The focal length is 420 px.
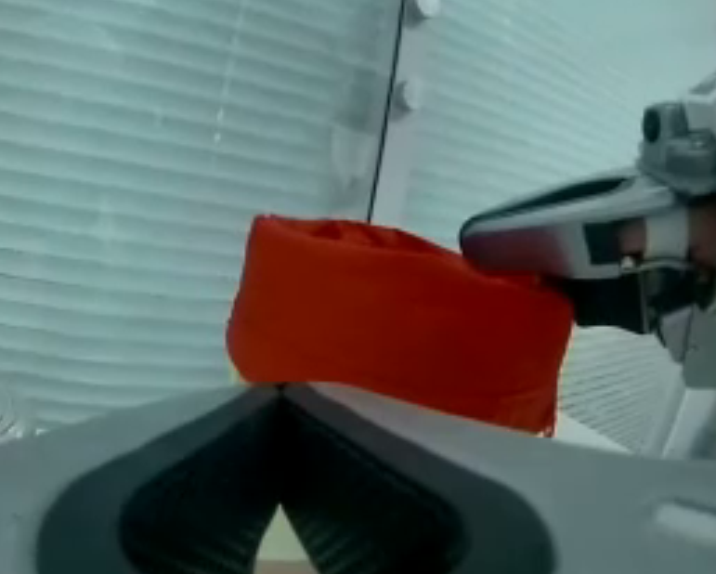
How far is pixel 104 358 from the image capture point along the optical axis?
1.098 feet

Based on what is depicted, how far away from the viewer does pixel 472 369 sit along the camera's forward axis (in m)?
0.178

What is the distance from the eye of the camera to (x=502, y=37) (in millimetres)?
443

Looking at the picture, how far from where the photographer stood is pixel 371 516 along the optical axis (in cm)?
7.8

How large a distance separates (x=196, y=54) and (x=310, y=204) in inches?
6.81

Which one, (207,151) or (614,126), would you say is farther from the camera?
(614,126)

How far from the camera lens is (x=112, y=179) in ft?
0.969

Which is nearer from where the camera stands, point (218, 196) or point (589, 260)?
point (589, 260)

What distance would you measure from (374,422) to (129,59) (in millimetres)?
333

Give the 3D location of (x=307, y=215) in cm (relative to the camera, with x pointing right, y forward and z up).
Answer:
(-4.7, 39.0, 6.6)

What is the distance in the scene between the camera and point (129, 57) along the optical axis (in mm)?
270

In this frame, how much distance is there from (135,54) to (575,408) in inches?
33.25

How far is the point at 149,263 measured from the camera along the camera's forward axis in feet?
1.085

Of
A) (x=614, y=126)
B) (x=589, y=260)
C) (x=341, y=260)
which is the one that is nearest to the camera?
(x=341, y=260)

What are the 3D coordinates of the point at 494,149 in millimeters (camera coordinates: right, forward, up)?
(166, 477, 157)

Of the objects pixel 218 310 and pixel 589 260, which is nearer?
pixel 589 260

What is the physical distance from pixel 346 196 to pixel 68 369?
305 millimetres

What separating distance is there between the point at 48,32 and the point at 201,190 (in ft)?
0.613

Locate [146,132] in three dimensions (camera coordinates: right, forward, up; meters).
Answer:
(-0.172, 0.297, 0.122)

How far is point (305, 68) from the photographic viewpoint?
0.346 m

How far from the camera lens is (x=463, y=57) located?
16.58 inches

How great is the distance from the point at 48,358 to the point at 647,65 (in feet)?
3.158

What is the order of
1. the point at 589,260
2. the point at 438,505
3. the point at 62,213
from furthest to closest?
the point at 62,213 → the point at 589,260 → the point at 438,505
